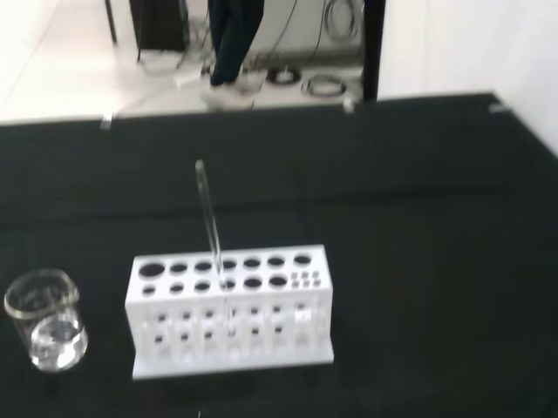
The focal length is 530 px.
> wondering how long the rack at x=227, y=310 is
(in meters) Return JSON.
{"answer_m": 0.228}
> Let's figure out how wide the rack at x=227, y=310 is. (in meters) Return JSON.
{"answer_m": 0.138}
